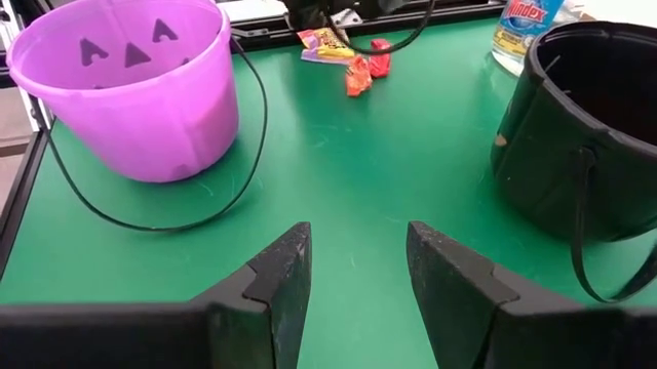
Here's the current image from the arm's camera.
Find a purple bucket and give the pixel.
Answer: (133, 92)
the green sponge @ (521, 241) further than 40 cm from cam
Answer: I don't see any green sponge in this image.
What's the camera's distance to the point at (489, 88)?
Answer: 46.1 cm
